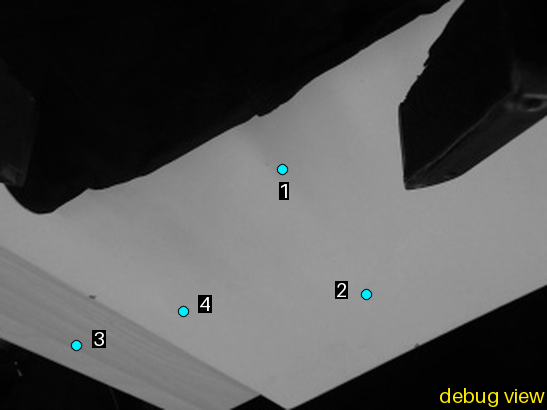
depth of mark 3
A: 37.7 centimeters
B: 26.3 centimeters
B: 26.3 centimeters

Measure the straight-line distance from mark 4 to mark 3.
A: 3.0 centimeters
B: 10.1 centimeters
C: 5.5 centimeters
B: 10.1 centimeters

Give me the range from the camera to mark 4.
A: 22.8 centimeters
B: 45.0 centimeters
A: 22.8 centimeters

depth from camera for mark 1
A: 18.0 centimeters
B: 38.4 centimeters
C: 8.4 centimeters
A: 18.0 centimeters

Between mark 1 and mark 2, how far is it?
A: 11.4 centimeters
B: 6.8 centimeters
A: 11.4 centimeters

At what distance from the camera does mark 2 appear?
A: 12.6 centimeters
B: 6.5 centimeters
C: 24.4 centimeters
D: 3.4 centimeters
C: 24.4 centimeters

